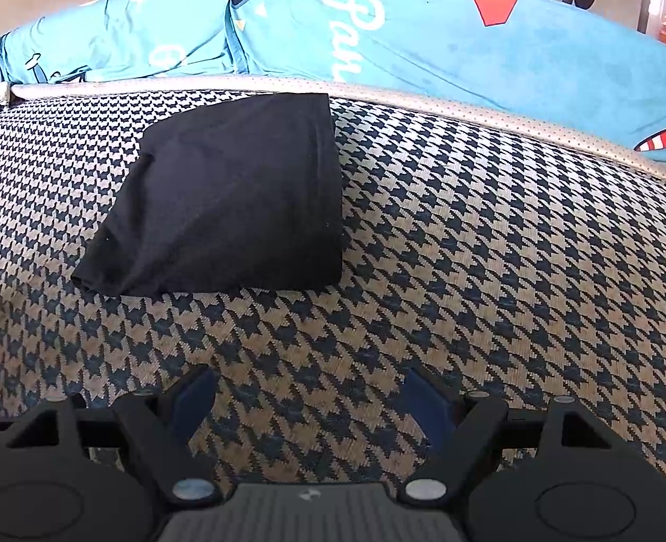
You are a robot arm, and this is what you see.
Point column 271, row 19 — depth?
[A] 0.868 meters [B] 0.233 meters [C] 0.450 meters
C
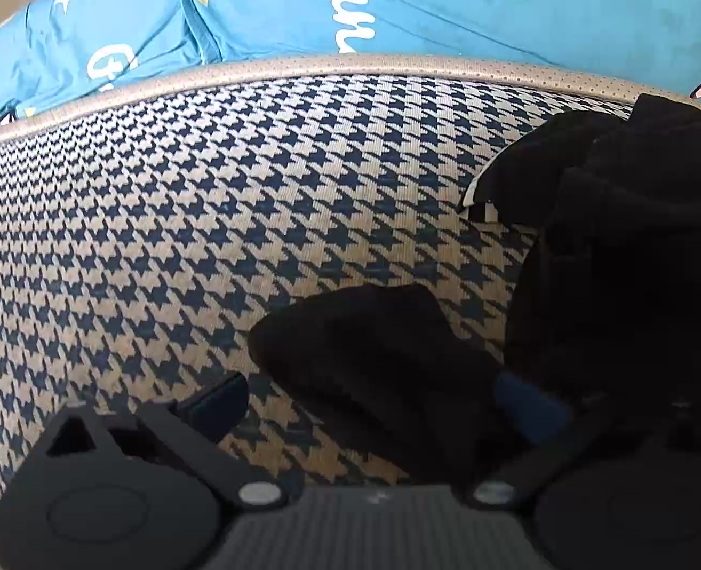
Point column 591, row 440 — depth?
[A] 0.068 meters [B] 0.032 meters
A
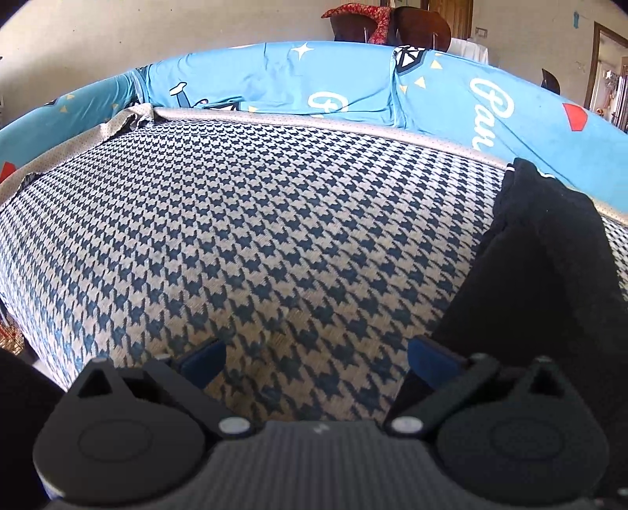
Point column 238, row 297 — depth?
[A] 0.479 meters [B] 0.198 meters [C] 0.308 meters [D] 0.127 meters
B
